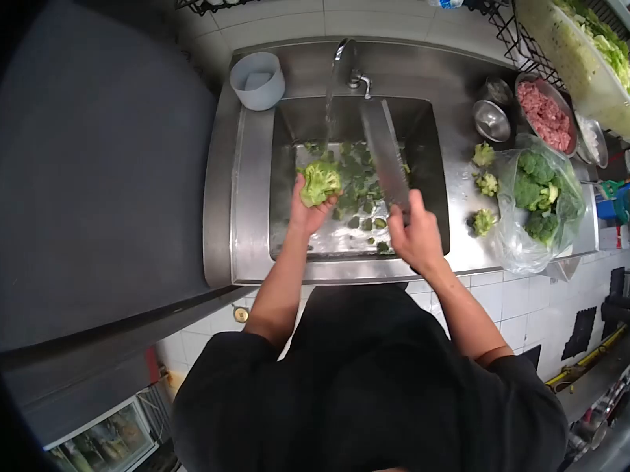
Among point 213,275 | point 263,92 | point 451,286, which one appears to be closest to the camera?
point 451,286

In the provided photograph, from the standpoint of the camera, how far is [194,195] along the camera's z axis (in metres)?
0.507

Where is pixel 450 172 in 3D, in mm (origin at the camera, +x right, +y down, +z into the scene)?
(401, -189, 621)

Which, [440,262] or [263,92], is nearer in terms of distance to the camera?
[440,262]

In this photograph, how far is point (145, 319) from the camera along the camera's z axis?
0.339 meters

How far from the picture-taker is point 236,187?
2.213 feet

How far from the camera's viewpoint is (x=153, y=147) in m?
0.465

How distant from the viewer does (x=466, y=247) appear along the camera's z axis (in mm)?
637

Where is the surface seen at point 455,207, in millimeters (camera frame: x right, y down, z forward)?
(408, -83, 621)

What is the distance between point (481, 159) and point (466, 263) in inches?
12.75

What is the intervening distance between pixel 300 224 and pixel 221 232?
0.238m

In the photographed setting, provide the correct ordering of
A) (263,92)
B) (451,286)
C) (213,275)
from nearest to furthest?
(451,286), (213,275), (263,92)

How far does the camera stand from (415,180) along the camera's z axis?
0.968 metres

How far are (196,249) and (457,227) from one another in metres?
0.709

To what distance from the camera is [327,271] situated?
0.653 meters

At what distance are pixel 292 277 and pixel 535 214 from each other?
0.740 meters

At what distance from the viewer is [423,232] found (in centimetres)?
32.8

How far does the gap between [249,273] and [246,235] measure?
4.12 inches

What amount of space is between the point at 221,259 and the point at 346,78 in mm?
660

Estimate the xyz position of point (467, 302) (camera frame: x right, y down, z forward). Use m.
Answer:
(0.250, 0.115, 0.335)

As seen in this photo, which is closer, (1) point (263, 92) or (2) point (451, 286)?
(2) point (451, 286)

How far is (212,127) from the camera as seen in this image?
0.532 meters
